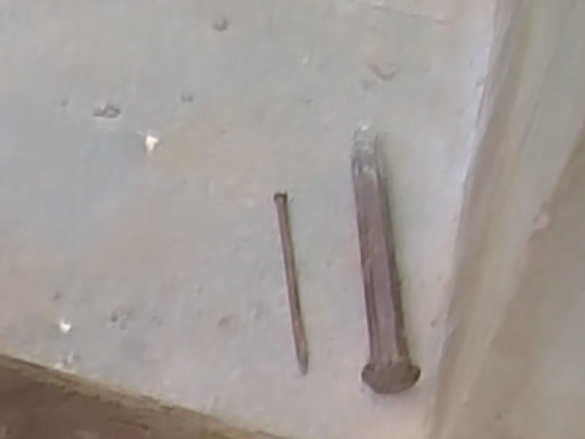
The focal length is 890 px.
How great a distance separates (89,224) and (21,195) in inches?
1.60

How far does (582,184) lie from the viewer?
0.226m

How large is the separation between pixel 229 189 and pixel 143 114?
7.1cm

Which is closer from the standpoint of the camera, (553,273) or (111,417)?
(553,273)

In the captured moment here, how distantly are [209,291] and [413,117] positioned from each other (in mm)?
164

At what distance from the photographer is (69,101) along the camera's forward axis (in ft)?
1.607

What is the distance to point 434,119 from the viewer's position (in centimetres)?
50.3

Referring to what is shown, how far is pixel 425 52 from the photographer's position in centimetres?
54.6

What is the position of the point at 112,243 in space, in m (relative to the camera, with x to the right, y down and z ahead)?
(-0.088, 0.012, 0.436)

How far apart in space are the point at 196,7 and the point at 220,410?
11.03 inches

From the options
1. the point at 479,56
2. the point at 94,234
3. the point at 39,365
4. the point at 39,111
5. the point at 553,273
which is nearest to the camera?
the point at 553,273

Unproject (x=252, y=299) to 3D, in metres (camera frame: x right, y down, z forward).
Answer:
(-0.019, 0.037, 0.417)

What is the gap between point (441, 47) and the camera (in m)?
0.550

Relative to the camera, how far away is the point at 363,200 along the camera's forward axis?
44.2cm

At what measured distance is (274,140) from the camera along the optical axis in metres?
0.476

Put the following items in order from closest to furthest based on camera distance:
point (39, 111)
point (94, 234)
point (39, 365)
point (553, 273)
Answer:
point (553, 273) < point (39, 365) < point (94, 234) < point (39, 111)

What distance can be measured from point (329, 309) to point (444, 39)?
0.717ft

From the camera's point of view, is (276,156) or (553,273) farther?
(276,156)

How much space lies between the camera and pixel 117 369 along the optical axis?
39.0 cm

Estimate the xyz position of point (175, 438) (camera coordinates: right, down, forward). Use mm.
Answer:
(-53, 98, 402)

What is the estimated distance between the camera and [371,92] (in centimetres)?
51.0

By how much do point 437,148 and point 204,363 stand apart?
0.182m
